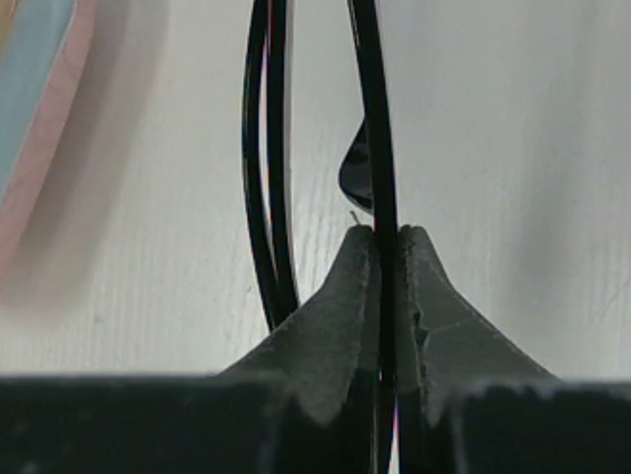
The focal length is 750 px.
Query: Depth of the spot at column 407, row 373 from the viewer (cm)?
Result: 8.0 centimeters
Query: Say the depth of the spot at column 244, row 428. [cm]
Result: 3.5 centimeters
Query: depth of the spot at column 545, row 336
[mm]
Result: 271 millimeters
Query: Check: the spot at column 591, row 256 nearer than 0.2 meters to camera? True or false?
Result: false
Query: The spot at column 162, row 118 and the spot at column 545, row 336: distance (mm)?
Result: 177 millimeters
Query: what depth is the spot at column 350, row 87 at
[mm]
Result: 290 millimeters
